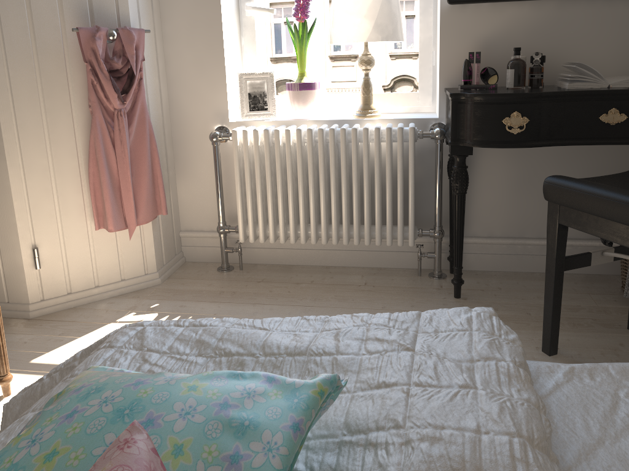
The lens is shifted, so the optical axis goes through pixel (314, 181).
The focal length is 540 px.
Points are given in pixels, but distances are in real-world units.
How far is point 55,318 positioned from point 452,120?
1718mm

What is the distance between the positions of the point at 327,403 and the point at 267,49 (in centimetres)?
225

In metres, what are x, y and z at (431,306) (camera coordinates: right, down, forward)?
(0.46, 0.49, 2.12)

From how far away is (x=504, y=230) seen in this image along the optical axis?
2408 millimetres

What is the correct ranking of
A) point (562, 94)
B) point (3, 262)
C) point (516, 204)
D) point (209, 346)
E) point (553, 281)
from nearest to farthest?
point (209, 346) < point (553, 281) < point (562, 94) < point (3, 262) < point (516, 204)

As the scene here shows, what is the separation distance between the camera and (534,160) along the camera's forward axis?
91.4 inches

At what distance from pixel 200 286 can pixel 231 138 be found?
67 centimetres

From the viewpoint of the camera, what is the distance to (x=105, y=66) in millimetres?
2143

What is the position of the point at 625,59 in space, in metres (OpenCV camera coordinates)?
(1.25, -0.49, 2.17)

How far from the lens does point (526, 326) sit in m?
1.94

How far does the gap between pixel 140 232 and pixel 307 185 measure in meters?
0.76

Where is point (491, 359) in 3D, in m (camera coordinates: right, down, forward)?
(0.24, 0.24, 0.74)

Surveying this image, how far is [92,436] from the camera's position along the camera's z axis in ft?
1.58

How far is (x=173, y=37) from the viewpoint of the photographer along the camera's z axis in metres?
2.48

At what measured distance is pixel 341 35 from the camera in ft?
7.53

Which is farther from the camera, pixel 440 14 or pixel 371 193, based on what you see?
pixel 371 193

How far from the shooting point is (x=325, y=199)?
7.73 feet

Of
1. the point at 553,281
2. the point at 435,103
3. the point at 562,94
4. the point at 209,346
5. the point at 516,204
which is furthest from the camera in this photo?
the point at 435,103

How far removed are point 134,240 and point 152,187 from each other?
24 centimetres

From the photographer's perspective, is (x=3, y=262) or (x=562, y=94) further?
(x=3, y=262)

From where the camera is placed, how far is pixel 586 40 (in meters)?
2.18

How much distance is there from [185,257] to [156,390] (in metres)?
2.21

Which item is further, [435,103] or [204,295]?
[435,103]
